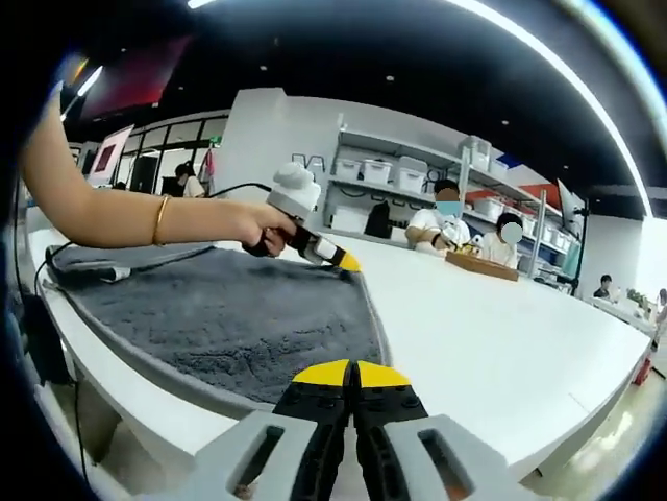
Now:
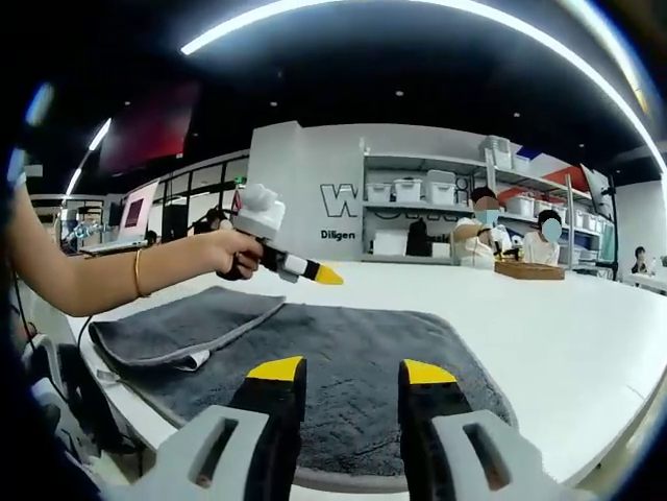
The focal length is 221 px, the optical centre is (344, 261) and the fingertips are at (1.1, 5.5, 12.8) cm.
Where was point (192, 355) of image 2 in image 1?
[114, 268]
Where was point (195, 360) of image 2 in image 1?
[115, 273]
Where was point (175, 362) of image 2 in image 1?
[100, 272]
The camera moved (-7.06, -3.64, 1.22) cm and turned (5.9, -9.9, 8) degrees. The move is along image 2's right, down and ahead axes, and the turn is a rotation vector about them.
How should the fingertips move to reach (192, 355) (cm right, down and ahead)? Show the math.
Match in image 1: (114, 268)
Lens distortion: too large to triangulate
Depth ≈ 17.0 cm
Right of the camera ≈ -15.5 cm
Down from the camera ≈ 9.6 cm
From the fingertips = (right, down, depth) − fingertips = (-15.5, 9.6, 17.0) − (1.1, 5.5, 12.8) = (-16.6, 4.1, 4.2) cm
Is that point where the fingertips would close? no
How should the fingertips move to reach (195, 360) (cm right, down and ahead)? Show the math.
Match in image 1: (115, 273)
Lens distortion: too large to triangulate
Depth ≈ 16.8 cm
Right of the camera ≈ -15.0 cm
Down from the camera ≈ 10.0 cm
From the fingertips = (right, down, depth) − fingertips = (-15.0, 10.0, 16.8) − (1.1, 5.5, 12.8) = (-16.1, 4.5, 4.0) cm
Is that point where the fingertips would close? no
